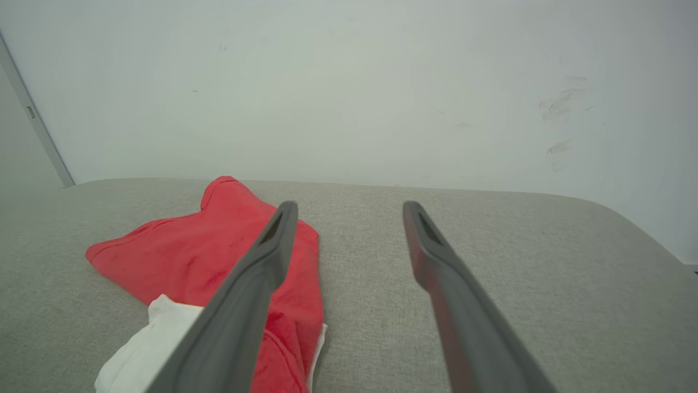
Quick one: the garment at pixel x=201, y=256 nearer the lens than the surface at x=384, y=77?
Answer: yes
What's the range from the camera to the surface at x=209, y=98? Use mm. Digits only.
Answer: 670
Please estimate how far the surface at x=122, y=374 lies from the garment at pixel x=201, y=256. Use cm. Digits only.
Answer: 9.8
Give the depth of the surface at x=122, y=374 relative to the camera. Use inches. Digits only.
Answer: 7.2
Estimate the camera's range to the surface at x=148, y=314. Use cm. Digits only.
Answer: 24.3
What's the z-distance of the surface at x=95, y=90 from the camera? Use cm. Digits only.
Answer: 72.1
